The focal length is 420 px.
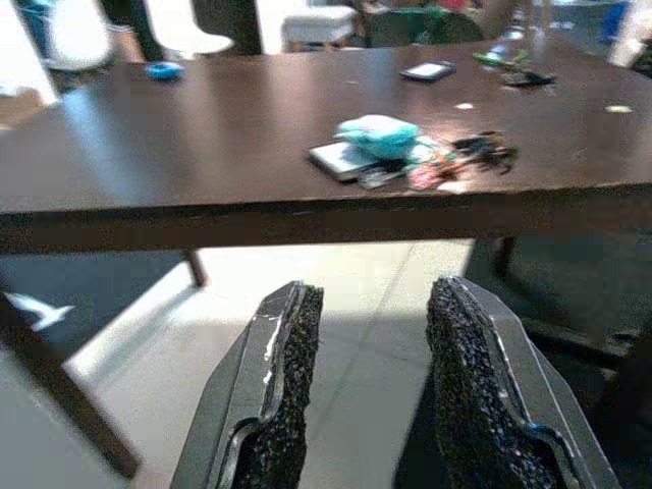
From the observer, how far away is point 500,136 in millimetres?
519

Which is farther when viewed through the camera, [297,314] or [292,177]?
[292,177]

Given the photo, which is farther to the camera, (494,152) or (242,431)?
(494,152)

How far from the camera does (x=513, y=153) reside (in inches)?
18.72

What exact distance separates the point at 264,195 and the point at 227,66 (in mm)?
617

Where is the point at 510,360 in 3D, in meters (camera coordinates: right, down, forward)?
(0.032, 0.021, 0.073)

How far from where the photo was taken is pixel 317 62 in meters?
0.90

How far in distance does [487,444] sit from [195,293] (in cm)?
136.9

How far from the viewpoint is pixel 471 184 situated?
42.5 cm

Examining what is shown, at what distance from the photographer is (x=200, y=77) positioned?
88.6 cm

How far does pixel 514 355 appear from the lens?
0.07m

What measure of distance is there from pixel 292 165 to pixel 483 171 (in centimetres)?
21.2

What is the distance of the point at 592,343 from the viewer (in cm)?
100.1

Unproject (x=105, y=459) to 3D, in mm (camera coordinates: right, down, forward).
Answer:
(-426, 413, 788)

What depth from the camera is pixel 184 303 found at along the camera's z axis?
4.312 feet

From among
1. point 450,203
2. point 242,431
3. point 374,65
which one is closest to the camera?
point 242,431

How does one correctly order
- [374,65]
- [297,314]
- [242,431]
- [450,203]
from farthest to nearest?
[374,65] → [450,203] → [297,314] → [242,431]

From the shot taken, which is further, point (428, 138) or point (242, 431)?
point (428, 138)

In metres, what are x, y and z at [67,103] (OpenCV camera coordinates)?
(-0.527, -0.283, 0.836)

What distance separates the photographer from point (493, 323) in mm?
81

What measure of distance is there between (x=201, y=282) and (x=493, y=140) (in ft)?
3.62
